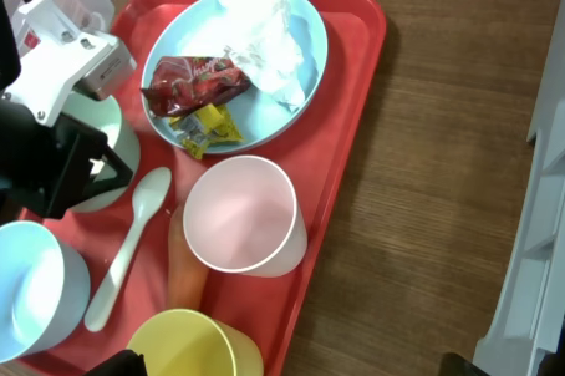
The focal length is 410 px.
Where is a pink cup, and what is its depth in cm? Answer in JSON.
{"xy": [245, 232], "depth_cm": 32.8}
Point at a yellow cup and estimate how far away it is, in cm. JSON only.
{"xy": [204, 362], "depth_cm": 30.2}
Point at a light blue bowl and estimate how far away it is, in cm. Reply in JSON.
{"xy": [21, 286], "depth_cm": 38.6}
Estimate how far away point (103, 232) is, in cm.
38.1
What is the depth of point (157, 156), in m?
0.390
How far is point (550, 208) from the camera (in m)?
0.224
